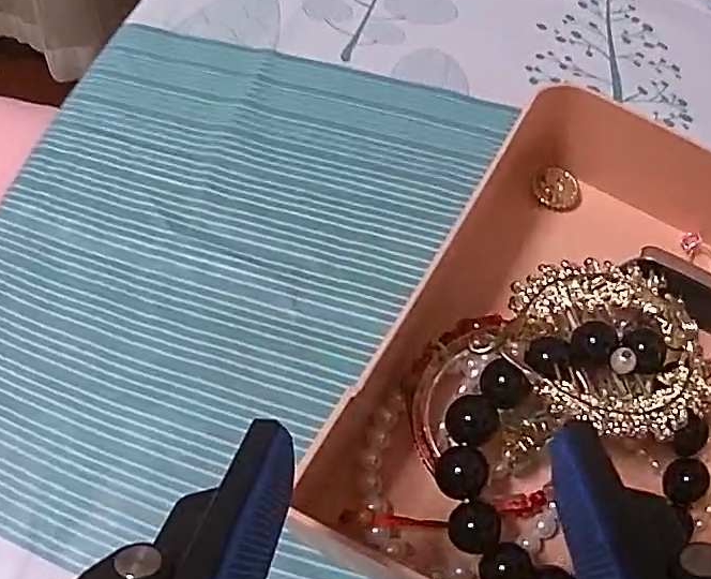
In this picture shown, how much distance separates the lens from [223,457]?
0.199 meters

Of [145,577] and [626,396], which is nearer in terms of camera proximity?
[145,577]

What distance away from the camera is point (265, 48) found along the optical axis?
290mm

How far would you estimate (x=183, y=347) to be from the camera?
0.712 ft

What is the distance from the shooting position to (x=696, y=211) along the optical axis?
233 millimetres

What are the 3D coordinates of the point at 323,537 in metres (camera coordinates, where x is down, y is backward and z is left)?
(0.058, -0.147, 0.008)

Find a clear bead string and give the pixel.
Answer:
(373, 471)

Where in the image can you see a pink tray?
(652,136)

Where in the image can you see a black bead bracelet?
[473,418]

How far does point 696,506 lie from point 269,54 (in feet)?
0.837

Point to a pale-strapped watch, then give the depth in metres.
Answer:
(699, 299), 0.209 metres

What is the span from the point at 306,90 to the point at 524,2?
13.3 cm

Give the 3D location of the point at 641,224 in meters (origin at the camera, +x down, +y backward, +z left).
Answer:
(-0.025, -0.245, -0.114)

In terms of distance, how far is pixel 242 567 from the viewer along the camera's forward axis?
89 millimetres

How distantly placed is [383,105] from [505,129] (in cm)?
5.3

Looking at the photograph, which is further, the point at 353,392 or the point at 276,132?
the point at 276,132

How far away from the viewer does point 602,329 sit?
190mm

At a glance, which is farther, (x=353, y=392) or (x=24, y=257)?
(x=24, y=257)

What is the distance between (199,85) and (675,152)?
0.657ft

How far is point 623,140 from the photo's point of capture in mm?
228

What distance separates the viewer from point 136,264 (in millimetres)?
233
